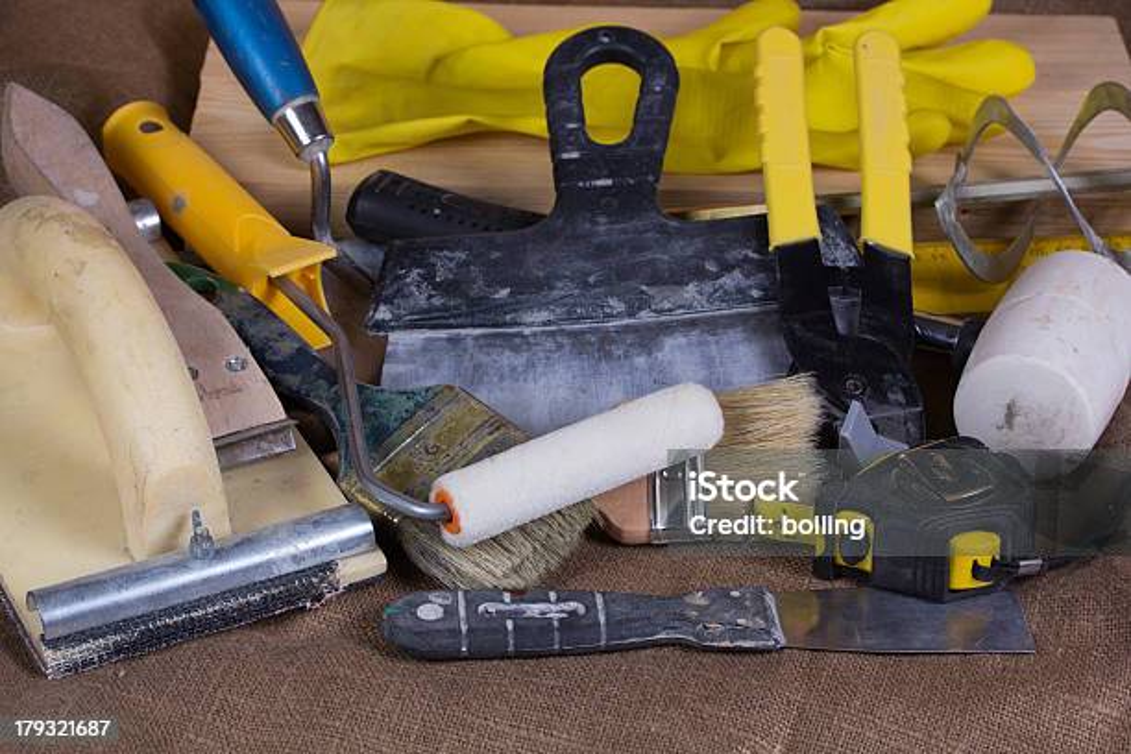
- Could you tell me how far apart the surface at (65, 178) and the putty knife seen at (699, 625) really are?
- 31.4 centimetres
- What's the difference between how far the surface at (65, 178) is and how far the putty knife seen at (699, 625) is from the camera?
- 14.8 centimetres
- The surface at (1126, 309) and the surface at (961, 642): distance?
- 15.1 centimetres
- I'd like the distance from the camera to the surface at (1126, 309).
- 99.0 centimetres
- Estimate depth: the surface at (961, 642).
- 91.2 centimetres
